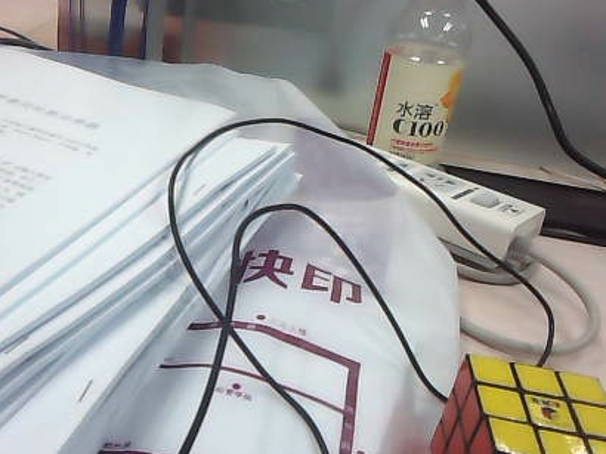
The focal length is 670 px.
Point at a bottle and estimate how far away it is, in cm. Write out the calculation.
Position in the image: (423, 61)
Opposite edges: (397, 31), (465, 48)
Apparent span = √((465 − 397)² + (48 − 31)²) = 70 px
Physical span ≈ 5.4 cm
Depth = focal length × physical span / apparent span = 670 × 5.4 / 70 = 51.7 cm
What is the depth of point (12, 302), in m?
0.241
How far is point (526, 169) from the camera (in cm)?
65.0
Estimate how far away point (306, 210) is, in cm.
40.7
